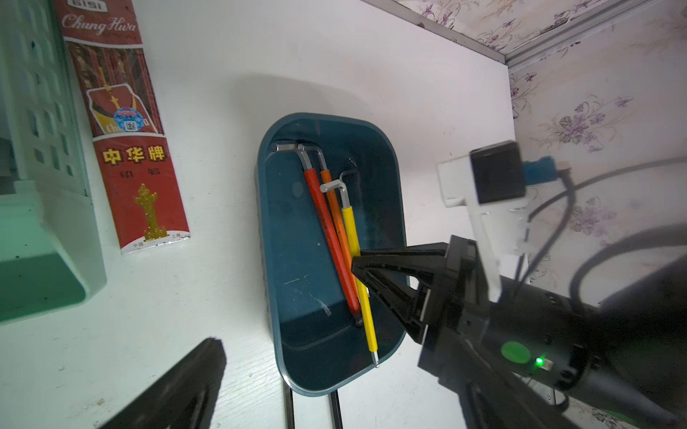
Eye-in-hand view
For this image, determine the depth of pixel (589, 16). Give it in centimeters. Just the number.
53
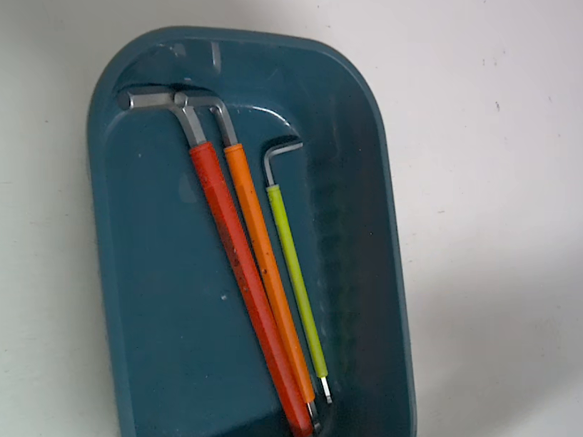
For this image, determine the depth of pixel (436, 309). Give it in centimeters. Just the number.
40
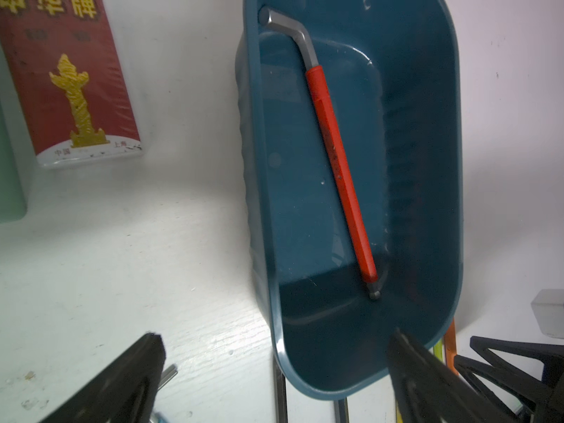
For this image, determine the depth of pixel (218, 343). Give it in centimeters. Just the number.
18
